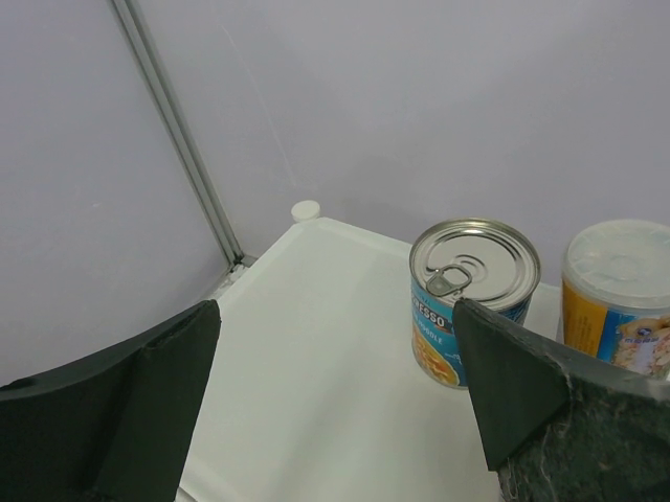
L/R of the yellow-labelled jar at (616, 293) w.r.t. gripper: right
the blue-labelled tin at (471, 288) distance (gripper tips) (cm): 15
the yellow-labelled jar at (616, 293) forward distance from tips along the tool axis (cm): 4
